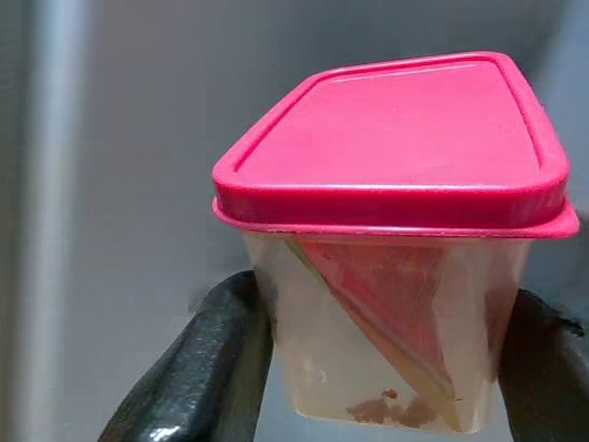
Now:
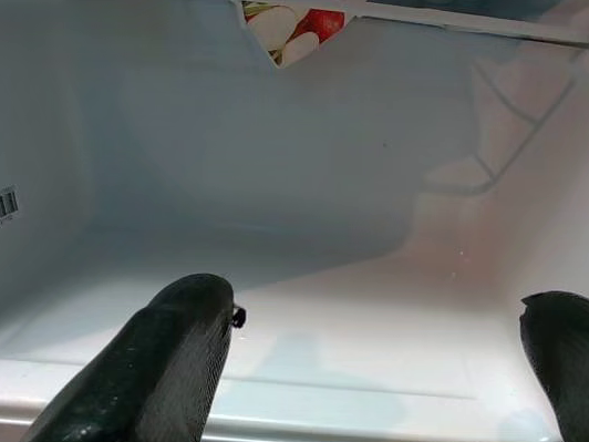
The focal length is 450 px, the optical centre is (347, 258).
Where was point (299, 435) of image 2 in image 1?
out of view
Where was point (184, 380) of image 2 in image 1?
on the gripper
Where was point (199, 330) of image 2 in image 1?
on the gripper
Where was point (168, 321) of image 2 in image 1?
on the gripper
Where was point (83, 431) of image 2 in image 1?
on the gripper
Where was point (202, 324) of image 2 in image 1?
on the gripper
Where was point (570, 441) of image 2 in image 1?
on the gripper
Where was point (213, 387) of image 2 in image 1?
on the gripper
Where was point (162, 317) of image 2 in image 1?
on the gripper
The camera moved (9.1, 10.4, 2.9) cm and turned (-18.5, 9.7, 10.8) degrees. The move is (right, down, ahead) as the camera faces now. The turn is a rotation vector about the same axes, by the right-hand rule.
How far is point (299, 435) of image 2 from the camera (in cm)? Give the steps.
Same point in image 1: out of view, so can't triangulate
Estimated depth ≈ 20.8 cm
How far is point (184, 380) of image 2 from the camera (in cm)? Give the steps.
Same point in image 1: it moves with the camera, so can't triangulate
Estimated depth ≈ 7.2 cm
